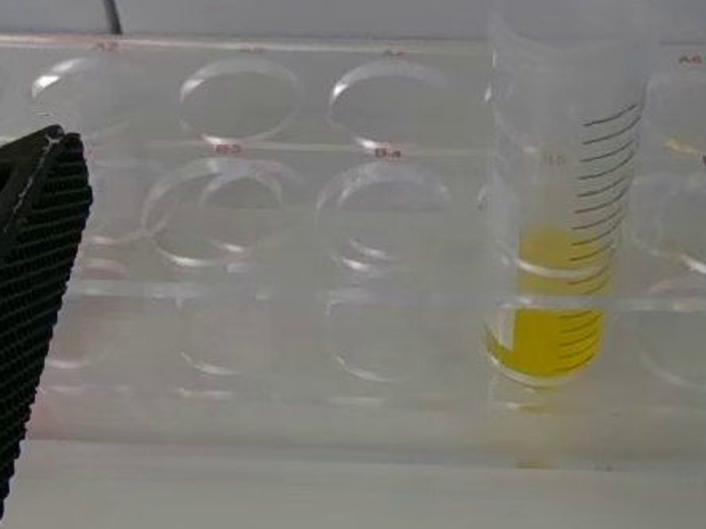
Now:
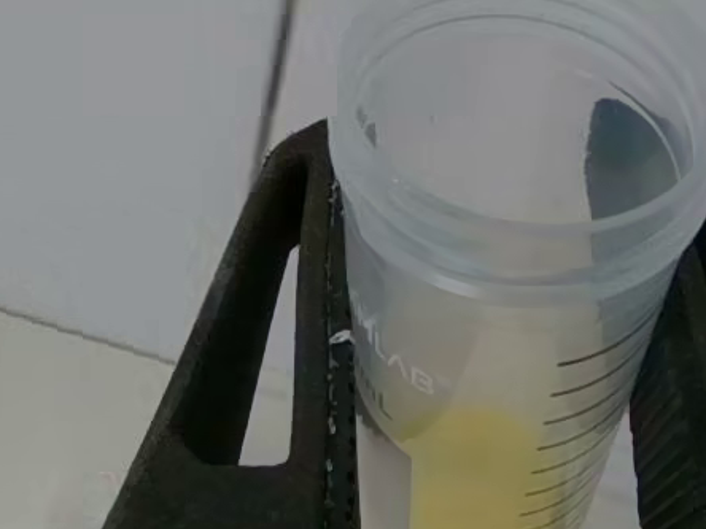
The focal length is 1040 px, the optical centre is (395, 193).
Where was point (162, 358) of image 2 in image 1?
[24, 21]
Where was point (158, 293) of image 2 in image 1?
out of view
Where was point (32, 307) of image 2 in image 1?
out of view
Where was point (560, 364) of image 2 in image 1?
moved
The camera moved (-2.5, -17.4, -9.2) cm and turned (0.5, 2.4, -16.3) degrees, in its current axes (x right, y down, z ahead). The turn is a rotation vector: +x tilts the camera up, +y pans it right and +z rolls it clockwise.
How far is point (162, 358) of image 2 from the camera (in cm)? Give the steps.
Same point in image 1: (24, 21)
Lens distortion: small
With the camera's turn undone = (24, 21) rotated by (-0.5, -2.4, 16.3) degrees = (39, -77)
Parallax in y = -77 - 358 = -435 px
Pixels from centre = -77 - 193 = -270 px
Depth = (focal length * move down - pixels from centre * move ahead) / parallax = (1040 * (-17.4) - (-270) * (-9.2)) / (-435) = (-18096 - 2484) / (-435) = -20580 / (-435) = 47.3 cm
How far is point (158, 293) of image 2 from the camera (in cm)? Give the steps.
Same point in image 1: out of view, so can't triangulate
Depth by eye: about 43.7 cm
